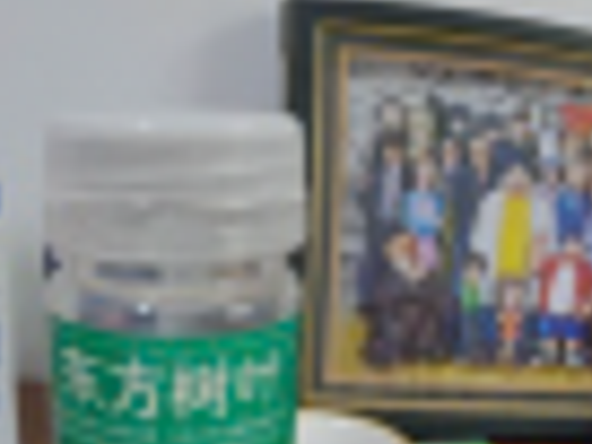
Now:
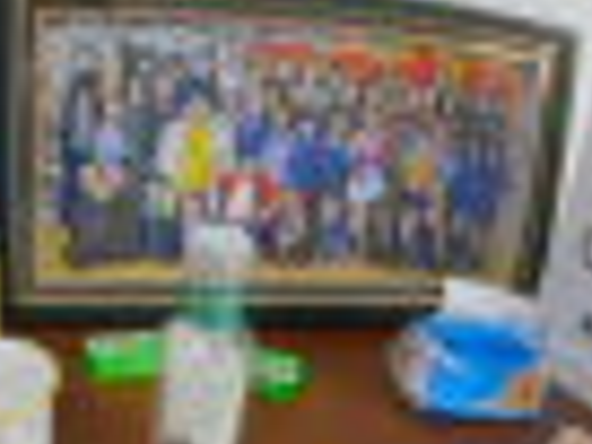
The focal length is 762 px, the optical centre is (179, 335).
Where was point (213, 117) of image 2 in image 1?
[533, 189]
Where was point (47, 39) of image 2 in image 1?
[349, 87]
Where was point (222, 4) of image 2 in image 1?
[534, 59]
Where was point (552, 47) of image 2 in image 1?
out of view
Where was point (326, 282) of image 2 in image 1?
out of view
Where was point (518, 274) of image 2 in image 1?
out of view
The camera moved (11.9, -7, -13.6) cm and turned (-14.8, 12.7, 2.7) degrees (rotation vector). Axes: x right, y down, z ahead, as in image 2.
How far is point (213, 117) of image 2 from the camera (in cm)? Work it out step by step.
In image 1: (533, 189)
Lens distortion: too large to triangulate
Depth by eye ≈ 69.5 cm
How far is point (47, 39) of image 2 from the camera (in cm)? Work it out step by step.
In image 1: (349, 87)
Lens distortion: too large to triangulate
Depth by eye ≈ 64.8 cm
